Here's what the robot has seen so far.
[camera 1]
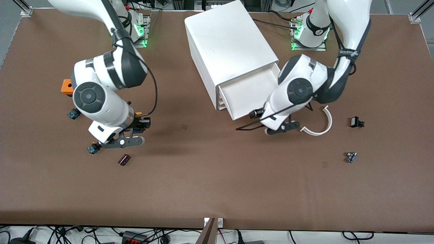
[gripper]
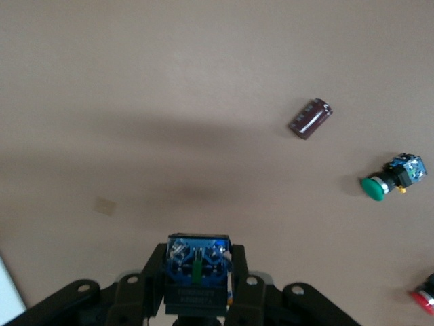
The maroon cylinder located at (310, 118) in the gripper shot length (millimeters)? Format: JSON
{"estimate_mm": 55}
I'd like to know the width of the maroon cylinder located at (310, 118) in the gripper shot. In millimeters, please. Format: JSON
{"estimate_mm": 32}
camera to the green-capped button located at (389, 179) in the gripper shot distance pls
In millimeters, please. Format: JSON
{"estimate_mm": 369}
